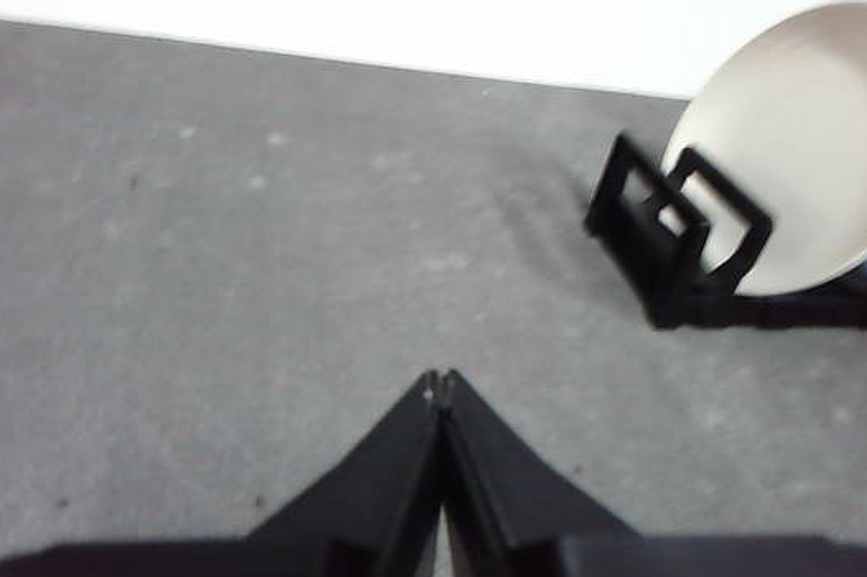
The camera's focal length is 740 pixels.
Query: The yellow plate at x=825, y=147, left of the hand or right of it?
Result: Right
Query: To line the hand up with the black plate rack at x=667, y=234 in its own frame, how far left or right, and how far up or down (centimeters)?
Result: Right: 14.6 centimeters; down: 9.0 centimeters
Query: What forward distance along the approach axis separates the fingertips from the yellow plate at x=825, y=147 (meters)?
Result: 0.367 meters
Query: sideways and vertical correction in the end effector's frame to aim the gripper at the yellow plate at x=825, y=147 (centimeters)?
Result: Right: 25.2 centimeters; down: 4.0 centimeters
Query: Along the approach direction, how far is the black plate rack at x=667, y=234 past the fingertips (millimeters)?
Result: 338 millimeters
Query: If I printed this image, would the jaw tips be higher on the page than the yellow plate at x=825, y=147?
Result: No
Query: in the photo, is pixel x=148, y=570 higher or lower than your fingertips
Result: Lower
